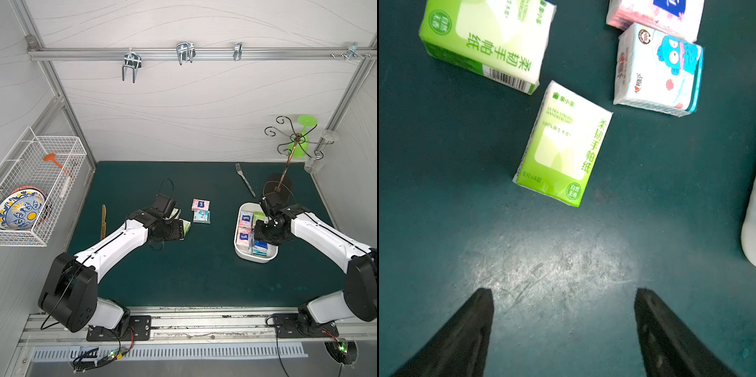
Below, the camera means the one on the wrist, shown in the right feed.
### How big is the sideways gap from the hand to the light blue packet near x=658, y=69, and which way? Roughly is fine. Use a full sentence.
The arm's lateral step to align the jaws with the light blue packet near x=658, y=69 is 7 cm to the right.

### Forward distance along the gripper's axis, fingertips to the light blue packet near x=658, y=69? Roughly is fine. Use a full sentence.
In the pointing direction, the distance still to close between the jaws and the light blue packet near x=658, y=69 is 12 cm.

